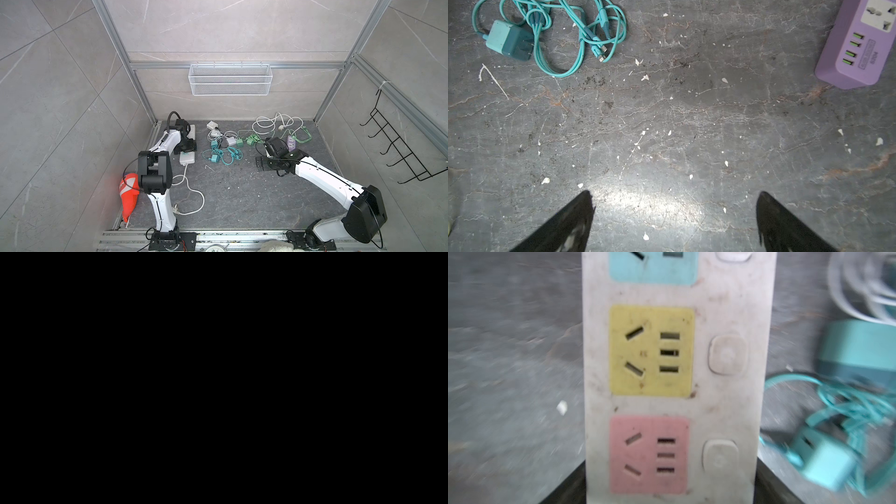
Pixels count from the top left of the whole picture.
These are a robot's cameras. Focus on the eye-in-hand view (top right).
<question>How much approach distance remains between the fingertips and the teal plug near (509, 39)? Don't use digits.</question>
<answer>eighteen centimetres</answer>
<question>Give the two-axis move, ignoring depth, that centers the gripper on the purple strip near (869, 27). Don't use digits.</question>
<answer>twenty-three centimetres right / seven centimetres up</answer>
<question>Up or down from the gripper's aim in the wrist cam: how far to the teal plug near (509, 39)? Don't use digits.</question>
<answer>six centimetres up</answer>
